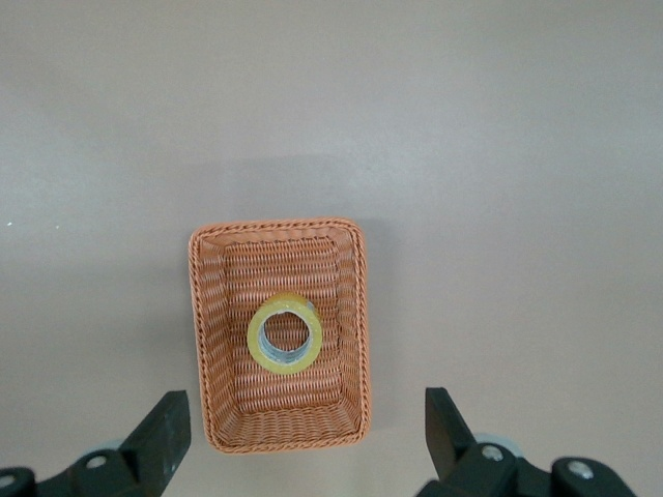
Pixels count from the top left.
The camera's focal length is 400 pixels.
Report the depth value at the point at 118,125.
Approx. 58.3 cm

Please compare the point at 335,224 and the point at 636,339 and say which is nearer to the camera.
The point at 335,224

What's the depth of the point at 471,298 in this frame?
Approx. 63.9 cm

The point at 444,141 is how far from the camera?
Approx. 60.9 cm

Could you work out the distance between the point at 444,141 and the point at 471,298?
Approx. 25.1 cm

